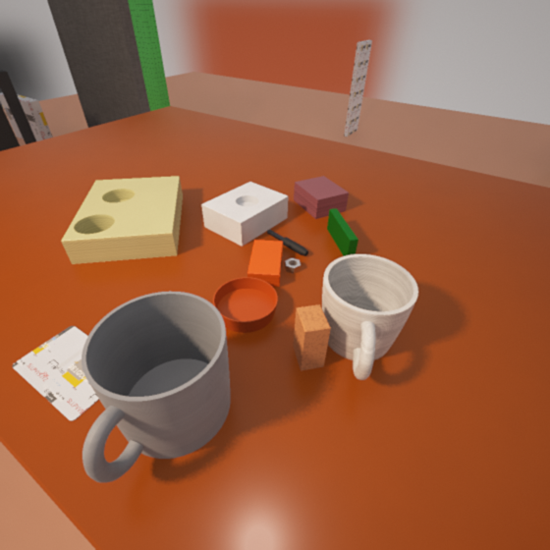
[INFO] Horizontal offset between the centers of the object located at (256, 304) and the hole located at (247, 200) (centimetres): 16.6
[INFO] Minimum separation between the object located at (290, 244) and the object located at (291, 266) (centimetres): 1.7
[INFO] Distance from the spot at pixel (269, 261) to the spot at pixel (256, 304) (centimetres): 5.6
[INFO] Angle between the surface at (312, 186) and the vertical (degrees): 90
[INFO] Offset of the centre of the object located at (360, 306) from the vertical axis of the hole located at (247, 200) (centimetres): 22.4
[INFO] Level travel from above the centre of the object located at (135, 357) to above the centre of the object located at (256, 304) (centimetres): 10.8
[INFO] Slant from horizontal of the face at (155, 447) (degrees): 88
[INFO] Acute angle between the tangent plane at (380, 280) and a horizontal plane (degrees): 86
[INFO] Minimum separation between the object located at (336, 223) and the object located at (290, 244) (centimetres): 4.1
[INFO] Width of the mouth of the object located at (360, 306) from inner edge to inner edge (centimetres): 6.7
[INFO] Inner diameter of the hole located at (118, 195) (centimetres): 4.1
